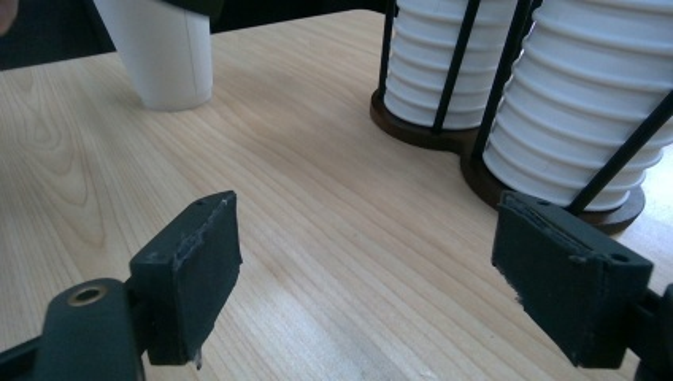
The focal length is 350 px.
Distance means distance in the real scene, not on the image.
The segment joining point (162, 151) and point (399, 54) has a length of 18.2 cm.
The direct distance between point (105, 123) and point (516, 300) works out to 30.6 cm.
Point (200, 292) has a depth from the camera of 7.2 cm.
